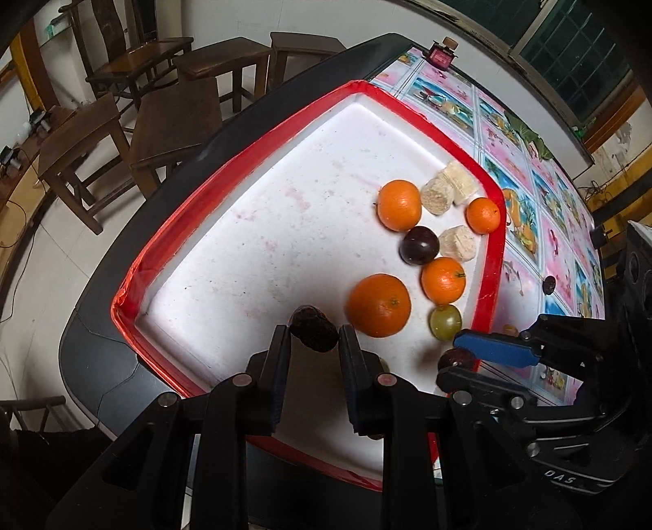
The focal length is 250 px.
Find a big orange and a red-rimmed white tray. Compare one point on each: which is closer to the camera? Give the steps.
Big orange: pixel (379, 306), depth ~ 12.8 cm
Red-rimmed white tray: pixel (281, 230), depth ~ 16.1 cm
Compare the depths: 12.8 < 16.1
Closer: big orange
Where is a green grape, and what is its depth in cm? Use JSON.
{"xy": [444, 317], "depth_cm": 15.0}
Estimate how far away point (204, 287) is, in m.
0.138
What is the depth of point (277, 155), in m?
0.175
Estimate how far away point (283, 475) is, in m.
0.114
